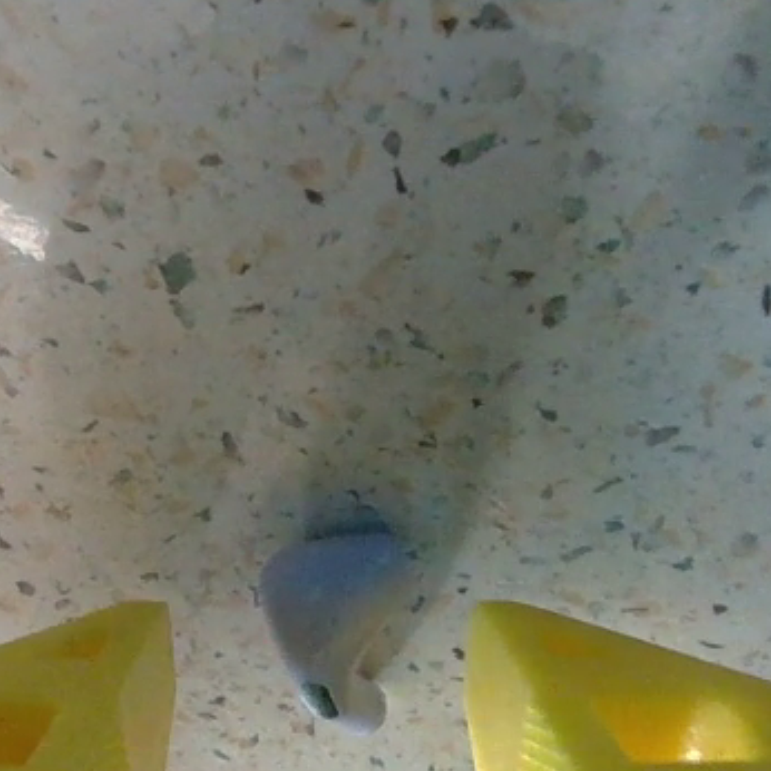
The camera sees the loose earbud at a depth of 92 mm.
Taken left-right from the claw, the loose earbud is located 2 mm right.
